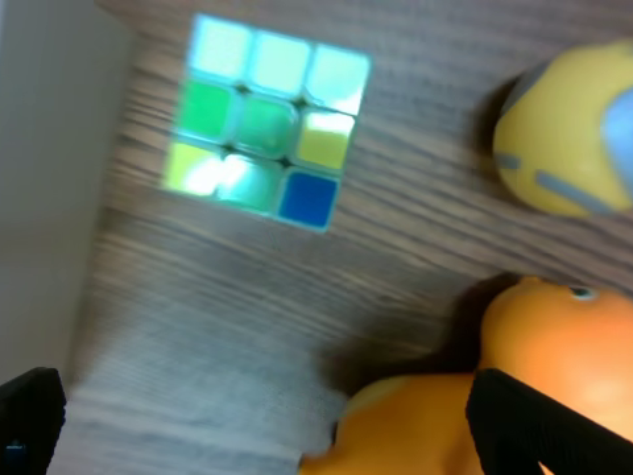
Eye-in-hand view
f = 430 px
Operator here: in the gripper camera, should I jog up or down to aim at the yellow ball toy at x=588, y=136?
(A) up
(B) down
(A) up
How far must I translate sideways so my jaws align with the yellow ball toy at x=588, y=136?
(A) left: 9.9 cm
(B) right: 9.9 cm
(B) right: 9.9 cm
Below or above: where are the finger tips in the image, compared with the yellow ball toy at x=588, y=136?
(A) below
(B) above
(A) below
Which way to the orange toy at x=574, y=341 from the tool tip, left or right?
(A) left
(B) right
(B) right
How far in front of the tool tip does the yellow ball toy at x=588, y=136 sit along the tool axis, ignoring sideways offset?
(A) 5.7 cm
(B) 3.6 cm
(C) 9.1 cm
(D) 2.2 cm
(A) 5.7 cm
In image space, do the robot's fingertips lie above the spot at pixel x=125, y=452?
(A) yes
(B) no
(A) yes
